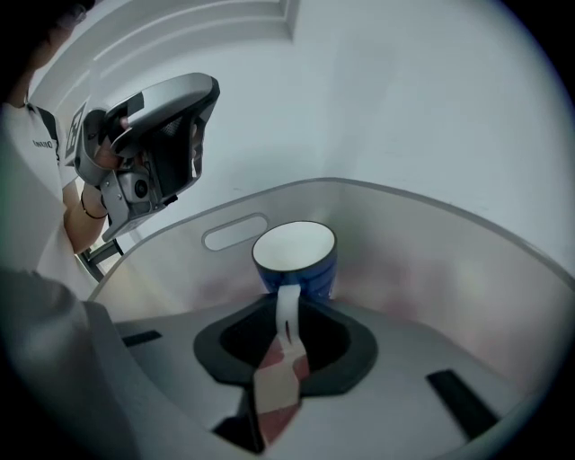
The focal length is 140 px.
Of the surface at column 397, row 141 and the surface at column 354, row 165, the more remote from the camera is the surface at column 354, row 165.
Looking through the camera, the surface at column 236, row 129 is about 0.429 m away.
Looking at the surface at column 296, row 173 and the surface at column 229, row 210, what sits nearer the lens is the surface at column 229, row 210.
Seen from the camera, the surface at column 289, row 122 lies at a depth of 0.468 m.
The z-distance from the camera to the surface at column 214, row 191 is 0.500 m.
